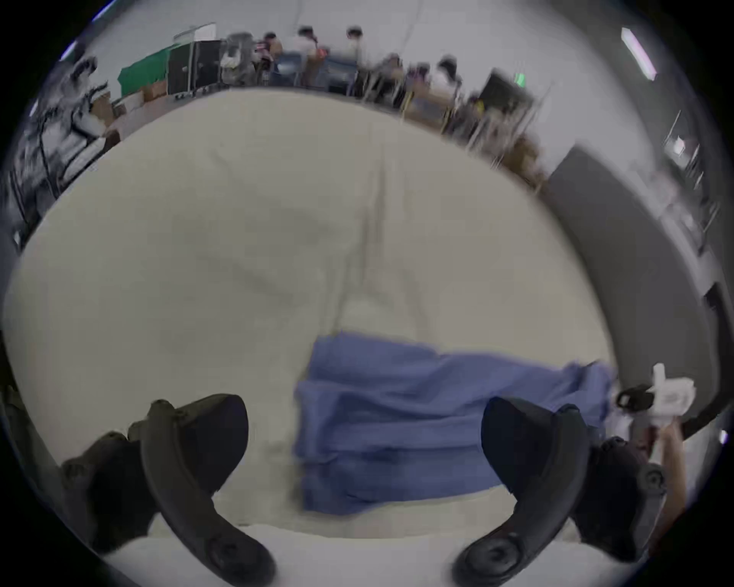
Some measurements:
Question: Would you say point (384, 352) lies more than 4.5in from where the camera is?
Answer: yes

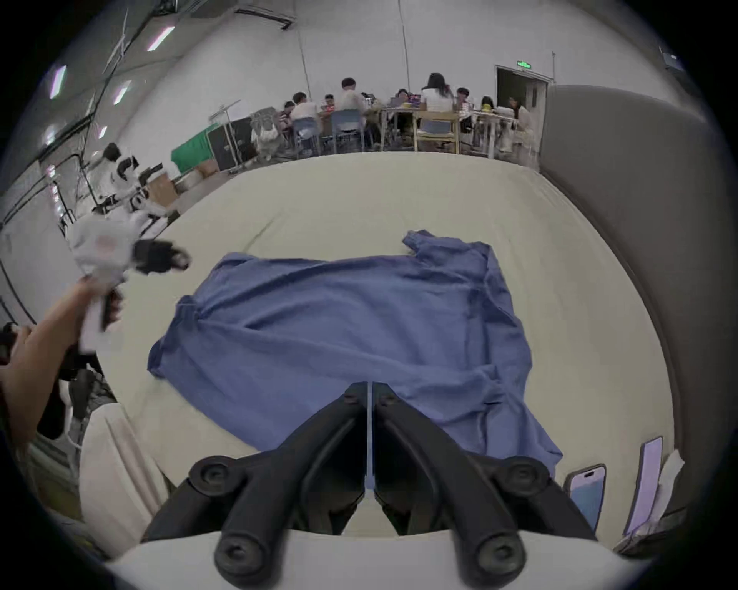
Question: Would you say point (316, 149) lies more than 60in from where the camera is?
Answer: yes

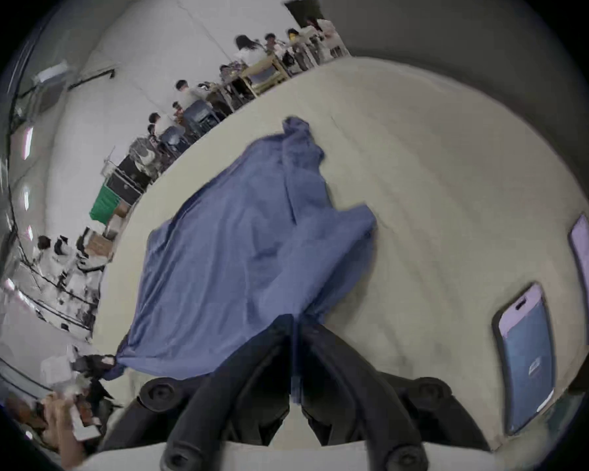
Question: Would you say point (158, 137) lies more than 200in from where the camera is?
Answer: no

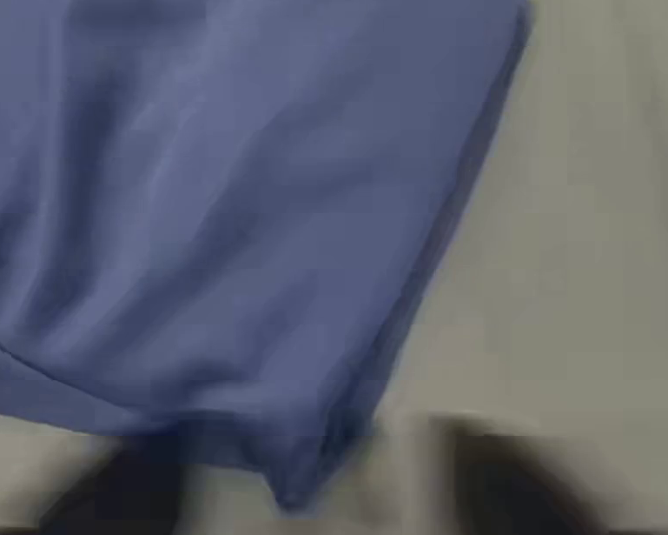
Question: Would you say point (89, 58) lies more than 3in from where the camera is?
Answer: yes

